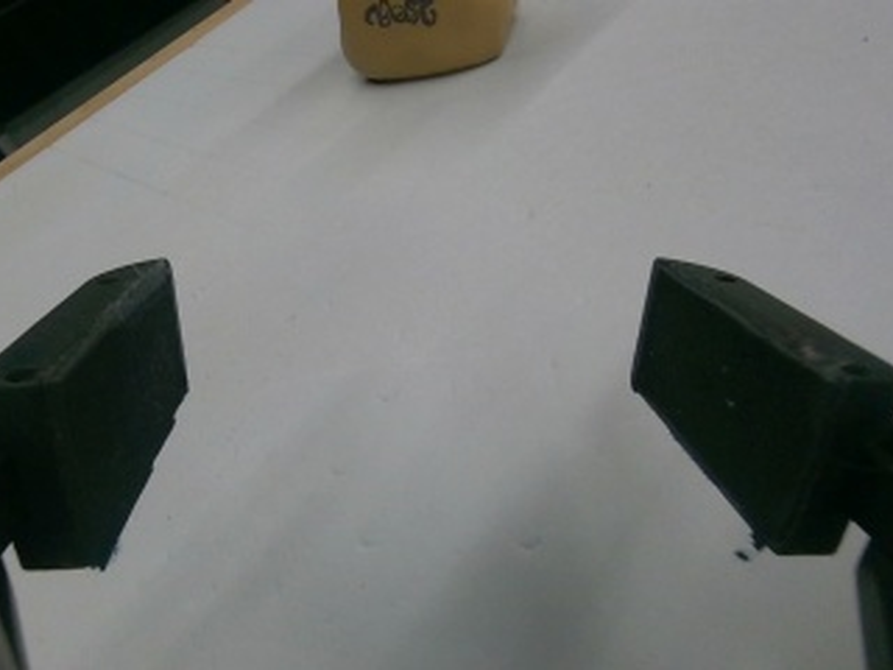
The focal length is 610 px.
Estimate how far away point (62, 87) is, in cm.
153.0
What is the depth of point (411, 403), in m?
0.16
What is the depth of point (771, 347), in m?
0.08
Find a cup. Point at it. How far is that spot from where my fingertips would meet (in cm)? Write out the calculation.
Where the fingertips would meet: at (406, 309), depth: about 10.8 cm
Cup: at (428, 34), depth: about 25.7 cm
Forward = object depth - fingertip depth = 25.7 - 10.8 = 14.9 cm
Right of the fingertips: about 1.6 cm
Down from the fingertips: about -12.4 cm
Total distance = sqrt(forward^2 + right^2 + down^2) = sqrt(14.9^2 + 1.6^2 + (-12.4)^2) = 19.5 cm
